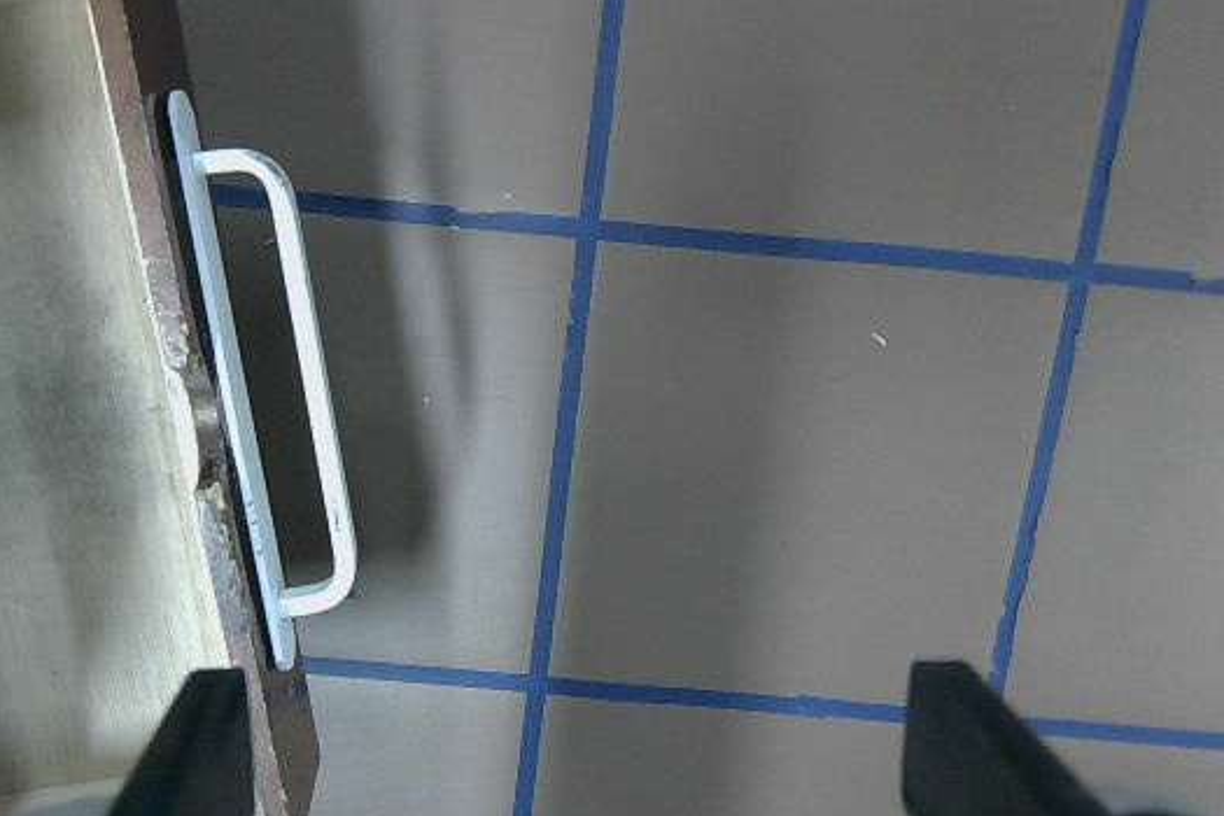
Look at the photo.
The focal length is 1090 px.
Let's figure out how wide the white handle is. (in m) 0.035 m.
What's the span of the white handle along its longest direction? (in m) 0.162 m.
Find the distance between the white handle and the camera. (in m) 0.358 m.
